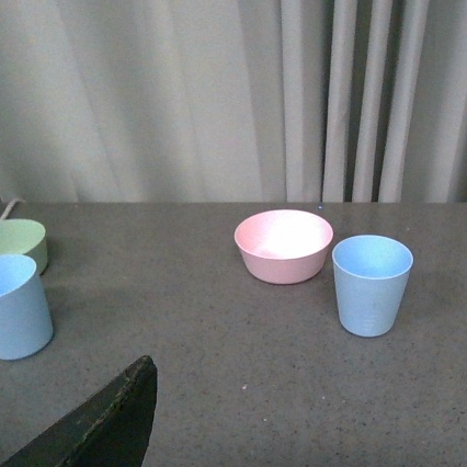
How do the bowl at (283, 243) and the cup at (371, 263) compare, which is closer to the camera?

the cup

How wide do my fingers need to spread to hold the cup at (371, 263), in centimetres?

6.5 centimetres

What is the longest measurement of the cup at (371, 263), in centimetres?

10.4 centimetres

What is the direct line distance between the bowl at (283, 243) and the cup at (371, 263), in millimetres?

166 millimetres

